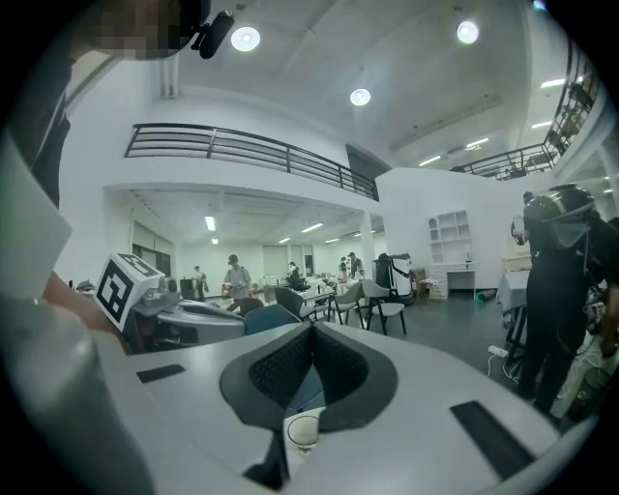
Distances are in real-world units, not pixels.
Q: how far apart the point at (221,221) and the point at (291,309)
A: It's about 3.92 m.
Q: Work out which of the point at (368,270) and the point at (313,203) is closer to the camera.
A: The closer one is the point at (313,203).
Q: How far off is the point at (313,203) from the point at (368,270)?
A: Approximately 2.53 m.
